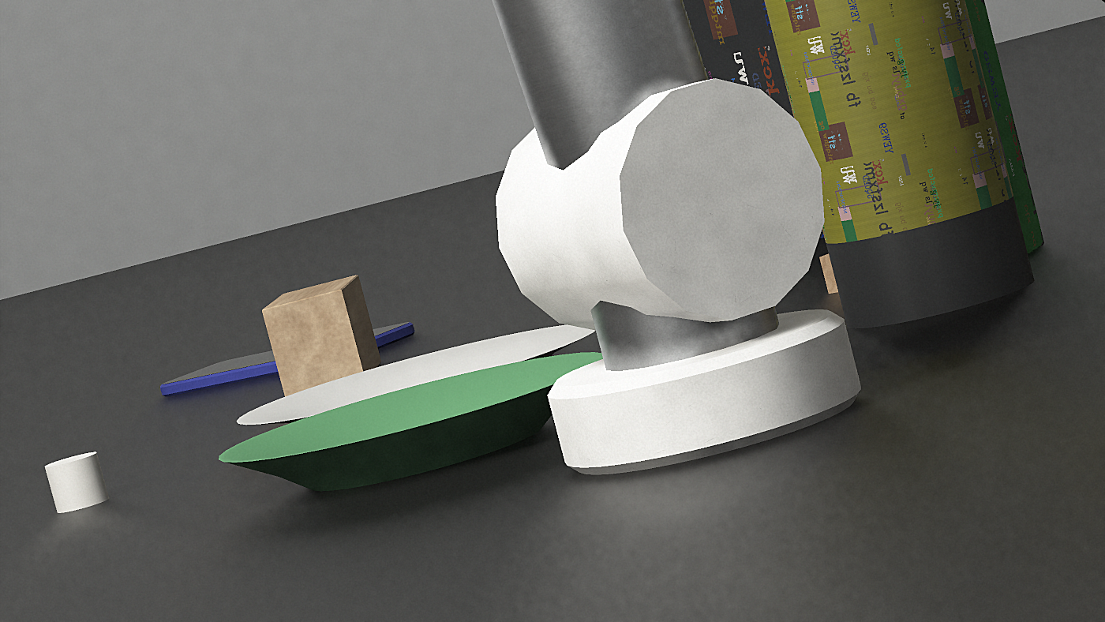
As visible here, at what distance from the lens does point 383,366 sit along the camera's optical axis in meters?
1.789

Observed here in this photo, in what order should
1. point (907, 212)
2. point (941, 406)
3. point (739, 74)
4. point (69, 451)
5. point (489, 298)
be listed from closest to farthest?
point (941, 406) < point (907, 212) < point (69, 451) < point (739, 74) < point (489, 298)

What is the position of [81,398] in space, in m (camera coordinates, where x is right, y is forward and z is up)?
(-0.323, 2.327, -0.060)

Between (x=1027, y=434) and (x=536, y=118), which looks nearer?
(x=1027, y=434)

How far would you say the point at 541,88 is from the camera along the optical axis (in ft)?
4.179

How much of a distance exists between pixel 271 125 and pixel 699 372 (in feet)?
10.064

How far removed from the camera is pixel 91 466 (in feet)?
5.363

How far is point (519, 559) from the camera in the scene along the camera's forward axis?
1.128 m

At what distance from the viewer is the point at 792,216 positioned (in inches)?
50.11

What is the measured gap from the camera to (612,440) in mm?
1263

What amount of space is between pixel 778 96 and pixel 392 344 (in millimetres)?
285

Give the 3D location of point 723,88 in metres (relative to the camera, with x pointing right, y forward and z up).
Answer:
(0.064, 1.261, 0.083)

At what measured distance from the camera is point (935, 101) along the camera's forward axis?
1504 mm

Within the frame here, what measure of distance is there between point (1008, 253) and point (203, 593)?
45.4 cm

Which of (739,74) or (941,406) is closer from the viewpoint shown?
(941,406)

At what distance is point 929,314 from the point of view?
4.957 ft

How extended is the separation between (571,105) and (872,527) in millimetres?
303
